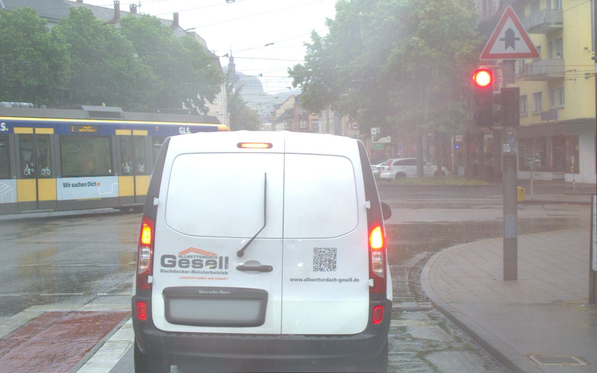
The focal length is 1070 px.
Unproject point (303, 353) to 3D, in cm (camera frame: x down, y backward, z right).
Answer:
(108, -679, 5)

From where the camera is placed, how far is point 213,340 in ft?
22.3

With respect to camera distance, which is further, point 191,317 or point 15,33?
point 15,33

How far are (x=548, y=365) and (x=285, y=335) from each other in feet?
7.98

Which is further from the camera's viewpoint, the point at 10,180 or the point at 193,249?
the point at 10,180

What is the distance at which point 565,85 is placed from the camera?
11.7 meters

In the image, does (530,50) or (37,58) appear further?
(37,58)

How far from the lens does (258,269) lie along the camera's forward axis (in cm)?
687

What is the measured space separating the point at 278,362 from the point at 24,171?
24.5 m

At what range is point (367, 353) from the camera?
6.82 meters

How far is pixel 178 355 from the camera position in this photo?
22.3 ft

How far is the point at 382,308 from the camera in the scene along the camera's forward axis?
269 inches

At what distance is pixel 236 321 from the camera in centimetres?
684

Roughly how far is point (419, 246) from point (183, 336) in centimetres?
163

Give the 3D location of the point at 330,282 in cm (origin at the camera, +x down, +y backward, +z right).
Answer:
(64, -684, 22)

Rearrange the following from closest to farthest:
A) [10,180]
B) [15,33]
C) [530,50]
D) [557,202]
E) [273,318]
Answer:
[273,318]
[557,202]
[530,50]
[10,180]
[15,33]

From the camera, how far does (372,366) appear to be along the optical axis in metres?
6.79

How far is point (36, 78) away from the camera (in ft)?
257

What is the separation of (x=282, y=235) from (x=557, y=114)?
586 cm

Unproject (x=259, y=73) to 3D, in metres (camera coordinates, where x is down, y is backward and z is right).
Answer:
(-0.69, -6.83, -0.24)

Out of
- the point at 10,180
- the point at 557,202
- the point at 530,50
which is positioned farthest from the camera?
the point at 10,180

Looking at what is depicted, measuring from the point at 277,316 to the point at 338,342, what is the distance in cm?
42

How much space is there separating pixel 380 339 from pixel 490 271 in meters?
9.71
